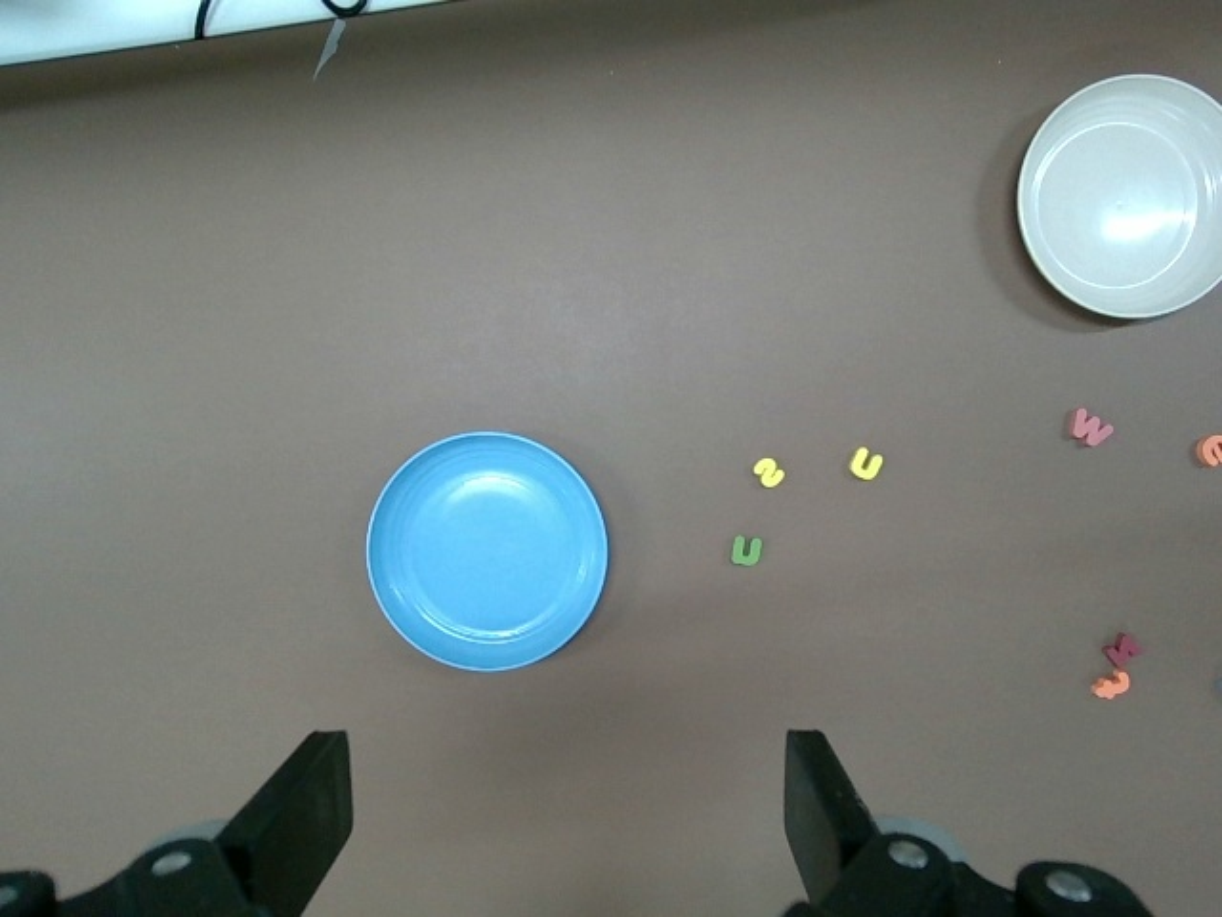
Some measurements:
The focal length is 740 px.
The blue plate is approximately 7.8 inches in width.
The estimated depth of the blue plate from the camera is 24.6 inches.
